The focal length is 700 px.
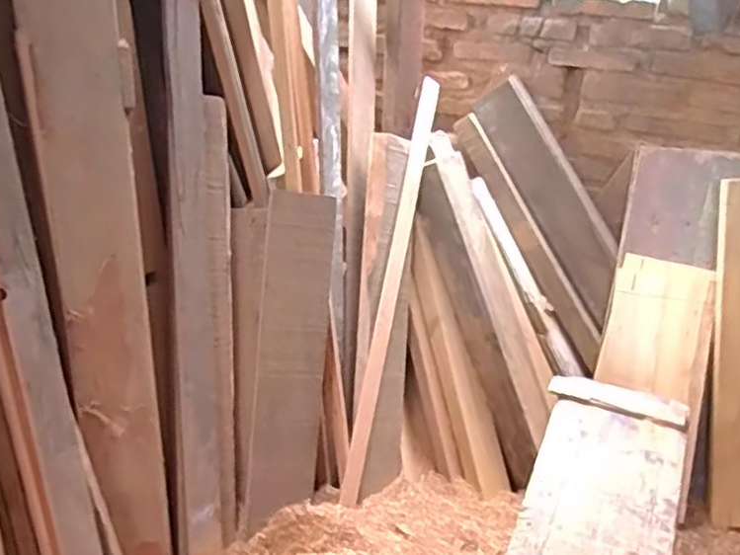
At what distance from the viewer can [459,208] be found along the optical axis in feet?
4.581

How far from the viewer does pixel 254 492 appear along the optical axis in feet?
3.828

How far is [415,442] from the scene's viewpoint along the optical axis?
1.422 meters

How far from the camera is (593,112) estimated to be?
1569 millimetres

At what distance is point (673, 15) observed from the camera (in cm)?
138.0

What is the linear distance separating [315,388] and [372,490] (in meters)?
0.271

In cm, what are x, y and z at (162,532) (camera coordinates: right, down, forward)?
(-31.2, 38.4, 105.0)

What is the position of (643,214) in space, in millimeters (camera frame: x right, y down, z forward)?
(586, -134, 1511)

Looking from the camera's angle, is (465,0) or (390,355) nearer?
(390,355)

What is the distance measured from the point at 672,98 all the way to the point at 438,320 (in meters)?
0.672

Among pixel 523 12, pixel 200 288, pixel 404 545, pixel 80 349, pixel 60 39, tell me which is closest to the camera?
pixel 60 39

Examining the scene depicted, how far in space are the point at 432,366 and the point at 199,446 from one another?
0.530 m

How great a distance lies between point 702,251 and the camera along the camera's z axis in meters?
1.467

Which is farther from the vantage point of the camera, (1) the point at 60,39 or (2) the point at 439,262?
(2) the point at 439,262

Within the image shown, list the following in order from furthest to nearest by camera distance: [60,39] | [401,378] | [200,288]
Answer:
1. [401,378]
2. [200,288]
3. [60,39]

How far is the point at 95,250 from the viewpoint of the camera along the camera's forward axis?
0.897m

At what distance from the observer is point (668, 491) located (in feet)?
3.039

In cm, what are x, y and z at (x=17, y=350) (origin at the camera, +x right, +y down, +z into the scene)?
(-42.3, 8.7, 83.4)

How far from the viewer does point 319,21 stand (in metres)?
1.148

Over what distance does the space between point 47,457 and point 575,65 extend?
4.137 ft

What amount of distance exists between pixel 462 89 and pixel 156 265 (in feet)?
2.979

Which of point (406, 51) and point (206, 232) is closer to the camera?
point (206, 232)

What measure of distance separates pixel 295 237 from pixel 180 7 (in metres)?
0.380
